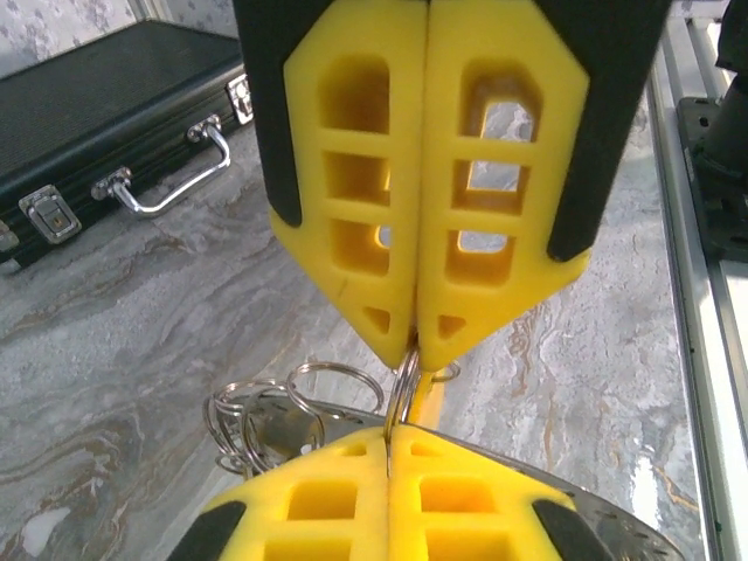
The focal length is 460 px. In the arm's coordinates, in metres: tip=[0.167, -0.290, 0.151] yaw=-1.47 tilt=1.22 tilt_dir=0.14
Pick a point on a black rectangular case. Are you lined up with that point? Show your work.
Black rectangular case: pixel (112, 113)
Spot straight below the gripper: below the image
Error right in the image ≈ -0.226 m
Error up in the image ≈ 0.310 m
Image right, in the arm's axes = (cos(yaw), sin(yaw)) = (cos(-1.47), sin(-1.47)) = (0.101, -0.995)
Image up, in the arm's axes = (-sin(yaw), cos(yaw)) = (0.995, 0.101)
Move = error right × image right + error up × image up = -0.226 × (0.101, -0.995) + 0.310 × (0.995, 0.101) = (0.286, 0.256) m
Goal = tip + move = (0.167, -0.290) + (0.286, 0.256) = (0.453, -0.034) m
Distance to move = √(0.286² + 0.256²) = 0.384 m
Lined up (within 0.02 m)? 0.384 ≥ 0.02, so no
